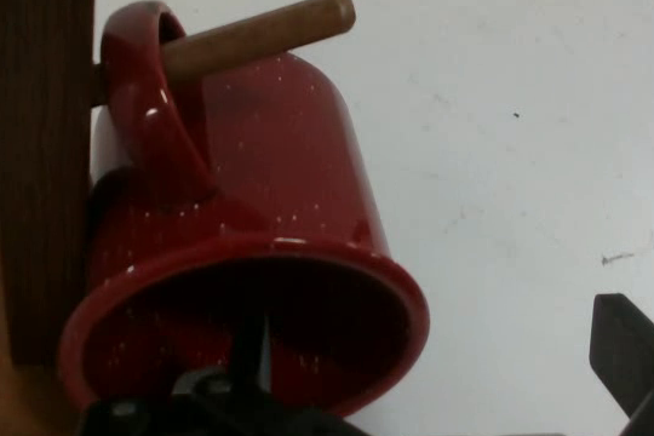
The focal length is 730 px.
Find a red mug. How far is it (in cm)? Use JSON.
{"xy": [239, 208], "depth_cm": 17.0}
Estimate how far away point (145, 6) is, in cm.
17.7
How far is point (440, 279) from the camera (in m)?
0.337
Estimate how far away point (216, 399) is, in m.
0.133
